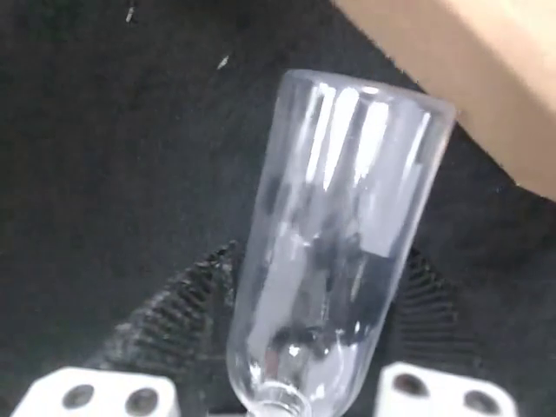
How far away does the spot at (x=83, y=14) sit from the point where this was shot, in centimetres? Around 11.0 cm.
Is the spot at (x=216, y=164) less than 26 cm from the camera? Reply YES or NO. YES
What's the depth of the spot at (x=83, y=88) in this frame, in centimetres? The spot at (x=83, y=88) sits about 11.6 cm away.
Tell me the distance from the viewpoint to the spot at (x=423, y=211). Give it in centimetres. It's roughly 12.4 cm from the lens.
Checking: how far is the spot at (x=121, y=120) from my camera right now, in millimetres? Roughly 118 mm from the viewpoint.
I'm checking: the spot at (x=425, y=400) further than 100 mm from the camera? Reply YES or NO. NO
